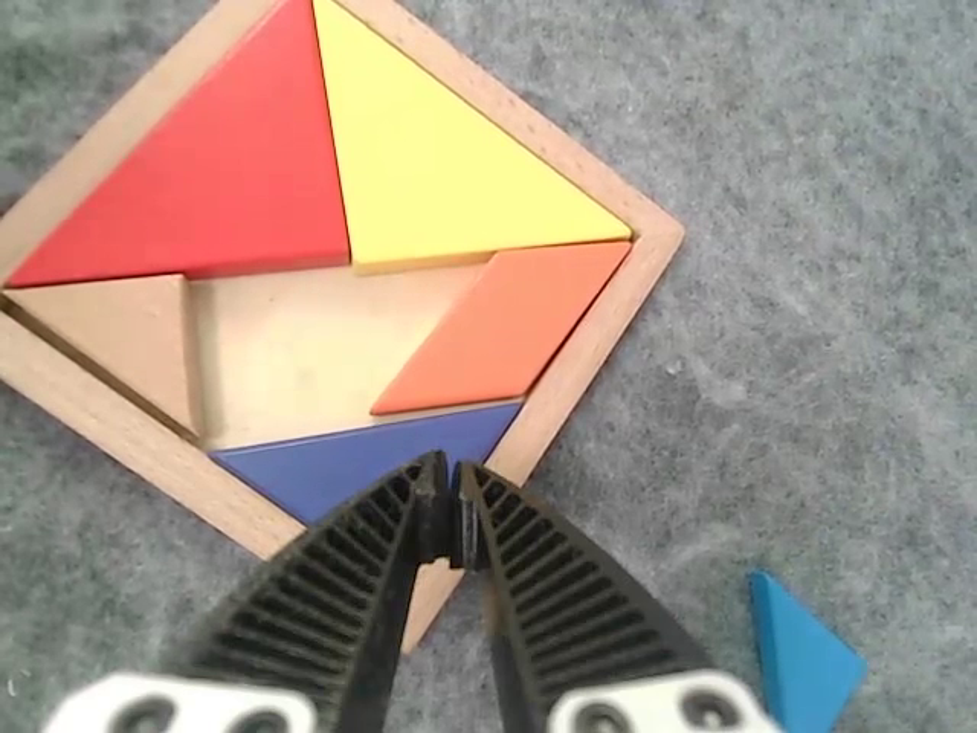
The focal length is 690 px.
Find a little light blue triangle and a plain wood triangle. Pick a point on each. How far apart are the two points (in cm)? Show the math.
Little light blue triangle: pixel (796, 657), depth ≈ 16.8 cm
Plain wood triangle: pixel (132, 335), depth ≈ 14.3 cm
Difference across the image ≈ 16.7 cm
Depth difference = 16.8 − 14.3 = 2.5 cm
Distance = √(difference across the image² + depth difference²) = √(16.7² + 2.5²) = 16.9 cm
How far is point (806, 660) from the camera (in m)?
0.168
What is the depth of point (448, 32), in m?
0.182
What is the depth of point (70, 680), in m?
0.139
